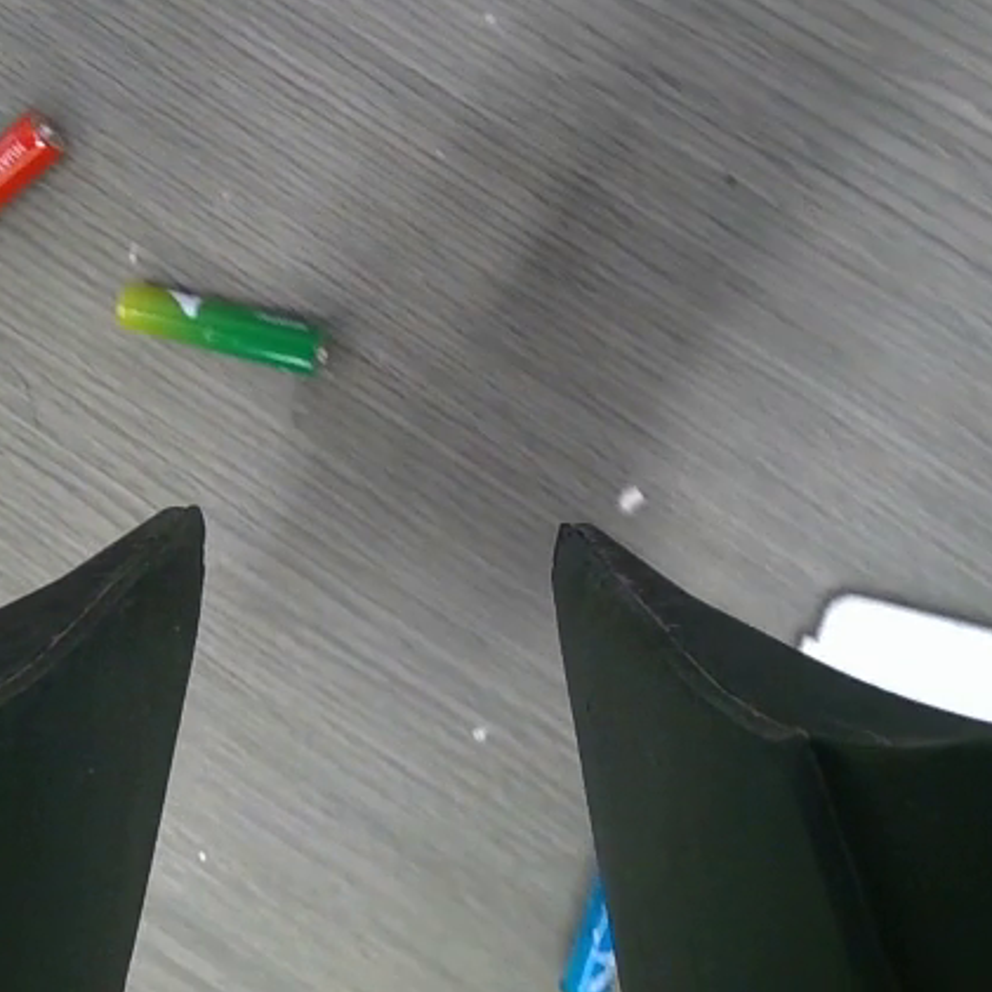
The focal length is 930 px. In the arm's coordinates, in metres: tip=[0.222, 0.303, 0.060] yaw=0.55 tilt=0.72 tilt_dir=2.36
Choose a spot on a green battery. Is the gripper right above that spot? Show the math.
Green battery: pixel (229, 328)
Going straight down, the gripper lands at: (421, 479)
Error right in the image ~ -0.037 m
Error up in the image ~ 0.031 m
Image right, in the arm's axes = (cos(yaw), sin(yaw)) = (cos(0.55), sin(0.55)) = (0.853, 0.523)
Image up, in the arm's axes = (-sin(yaw), cos(yaw)) = (-0.523, 0.853)
Move = error right * image right + error up * image up = -0.037 * (0.853, 0.523) + 0.031 * (-0.523, 0.853) = (-0.048, 0.007) m
Goal = tip + move = (0.222, 0.303) + (-0.048, 0.007) = (0.174, 0.310) m
Length of the move = sqrt((-0.048)**2 + 0.007**2) = 0.049 m
Lined up (within 0.02 m)? 0.049 >= 0.02, so no
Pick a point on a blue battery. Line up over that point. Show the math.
Blue battery: pixel (590, 941)
Going straight down, the gripper lands at: (421, 479)
Error right in the image ~ 0.039 m
Error up in the image ~ -0.103 m
Image right, in the arm's axes = (cos(yaw), sin(yaw)) = (cos(0.55), sin(0.55)) = (0.853, 0.523)
Image up, in the arm's axes = (-sin(yaw), cos(yaw)) = (-0.523, 0.853)
Move = error right * image right + error up * image up = 0.039 * (0.853, 0.523) + (-0.103) * (-0.523, 0.853) = (0.087, -0.067) m
Goal = tip + move = (0.222, 0.303) + (0.087, -0.067) = (0.309, 0.236) m
Length of the move = sqrt(0.087**2 + (-0.067)**2) = 0.110 m
Lined up before moving (within 0.02 m)? 0.110 >= 0.02, so no
